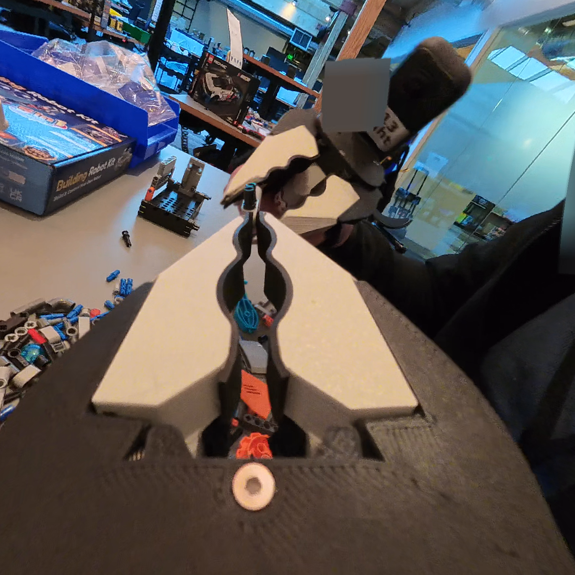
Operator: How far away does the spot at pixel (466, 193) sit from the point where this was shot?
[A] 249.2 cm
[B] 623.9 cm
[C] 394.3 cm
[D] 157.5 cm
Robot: C
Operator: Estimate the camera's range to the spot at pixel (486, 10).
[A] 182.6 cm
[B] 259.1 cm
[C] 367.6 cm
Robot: C
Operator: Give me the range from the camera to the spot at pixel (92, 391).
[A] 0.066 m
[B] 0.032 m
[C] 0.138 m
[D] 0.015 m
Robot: A
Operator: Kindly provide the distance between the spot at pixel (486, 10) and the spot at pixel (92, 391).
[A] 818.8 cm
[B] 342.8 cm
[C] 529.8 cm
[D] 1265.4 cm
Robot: C
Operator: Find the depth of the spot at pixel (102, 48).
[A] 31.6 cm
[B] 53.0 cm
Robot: B
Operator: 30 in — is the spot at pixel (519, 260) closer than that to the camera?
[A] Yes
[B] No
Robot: A
